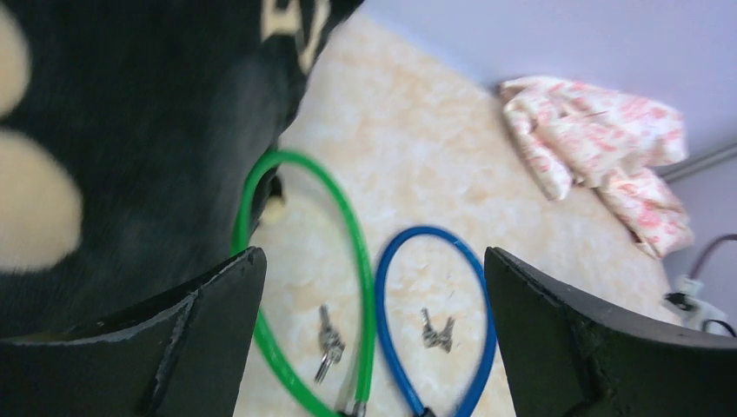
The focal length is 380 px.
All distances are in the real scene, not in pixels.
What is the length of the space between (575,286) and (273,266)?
48.6cm

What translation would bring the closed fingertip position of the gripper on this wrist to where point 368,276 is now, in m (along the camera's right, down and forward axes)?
(-0.007, 0.051, 0.240)

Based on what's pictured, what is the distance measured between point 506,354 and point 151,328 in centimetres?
10.4

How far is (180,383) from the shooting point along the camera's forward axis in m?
0.085

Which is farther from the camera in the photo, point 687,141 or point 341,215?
point 687,141

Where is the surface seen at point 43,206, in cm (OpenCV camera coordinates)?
(-11.5, -0.1, 13.0)

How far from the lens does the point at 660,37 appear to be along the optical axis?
2.022ft

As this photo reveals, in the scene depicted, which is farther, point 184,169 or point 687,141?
point 687,141

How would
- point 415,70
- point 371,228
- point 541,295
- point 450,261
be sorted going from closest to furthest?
1. point 541,295
2. point 371,228
3. point 450,261
4. point 415,70

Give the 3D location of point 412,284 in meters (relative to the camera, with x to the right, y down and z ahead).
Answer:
(0.043, 0.086, 0.425)

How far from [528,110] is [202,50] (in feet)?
1.928

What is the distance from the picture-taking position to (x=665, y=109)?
708 mm

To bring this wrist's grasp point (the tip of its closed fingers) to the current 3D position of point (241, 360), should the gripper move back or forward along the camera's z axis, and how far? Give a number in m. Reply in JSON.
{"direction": "back", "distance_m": 0.026}

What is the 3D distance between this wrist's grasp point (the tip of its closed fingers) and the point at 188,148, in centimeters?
10.2

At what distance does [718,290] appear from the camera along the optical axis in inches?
29.91

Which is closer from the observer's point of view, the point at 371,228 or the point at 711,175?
the point at 371,228

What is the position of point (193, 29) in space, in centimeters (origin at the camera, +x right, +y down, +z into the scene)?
(-8.7, -8.6, 17.8)

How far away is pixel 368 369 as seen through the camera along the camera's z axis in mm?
342

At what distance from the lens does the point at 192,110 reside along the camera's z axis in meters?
0.175

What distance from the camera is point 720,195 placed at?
0.812 meters

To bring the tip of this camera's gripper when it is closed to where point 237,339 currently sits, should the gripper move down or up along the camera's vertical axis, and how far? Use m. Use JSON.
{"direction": "down", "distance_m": 0.022}

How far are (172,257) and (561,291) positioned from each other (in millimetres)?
162

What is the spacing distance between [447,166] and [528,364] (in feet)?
1.498

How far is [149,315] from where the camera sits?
8.1cm

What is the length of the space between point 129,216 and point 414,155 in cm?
40.4

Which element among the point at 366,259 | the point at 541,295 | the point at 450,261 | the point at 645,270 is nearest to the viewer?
the point at 541,295

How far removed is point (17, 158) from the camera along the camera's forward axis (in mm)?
123
